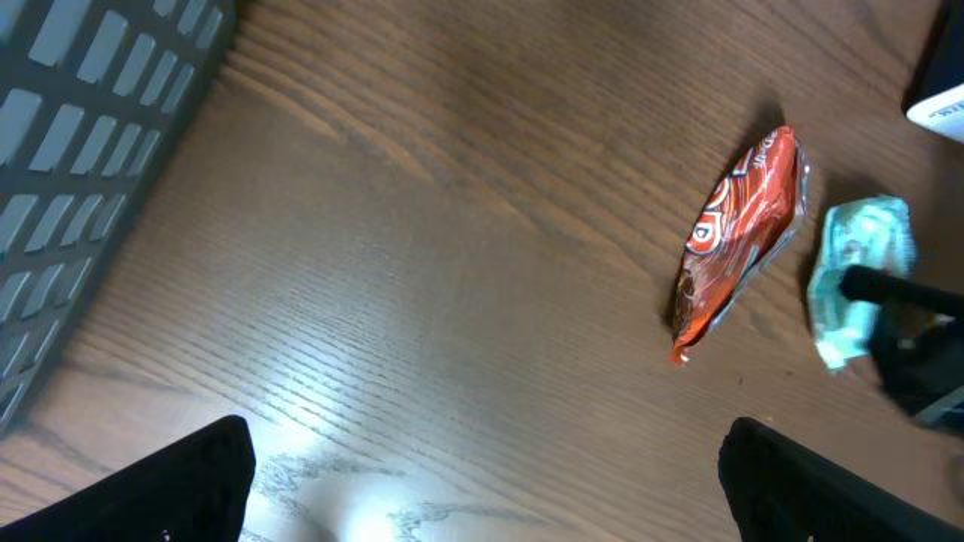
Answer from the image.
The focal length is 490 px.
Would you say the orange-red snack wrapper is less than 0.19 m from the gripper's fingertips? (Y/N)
N

